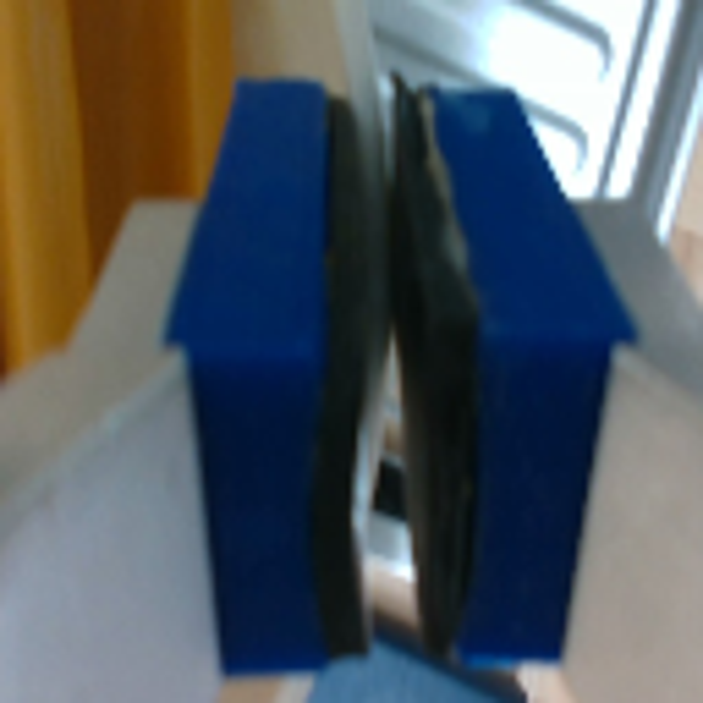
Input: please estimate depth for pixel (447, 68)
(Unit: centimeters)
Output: 29.1 cm
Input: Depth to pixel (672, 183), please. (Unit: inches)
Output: 12.2 in
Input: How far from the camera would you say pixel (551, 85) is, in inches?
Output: 11.7 in
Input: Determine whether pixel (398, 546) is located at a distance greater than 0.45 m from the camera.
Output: no
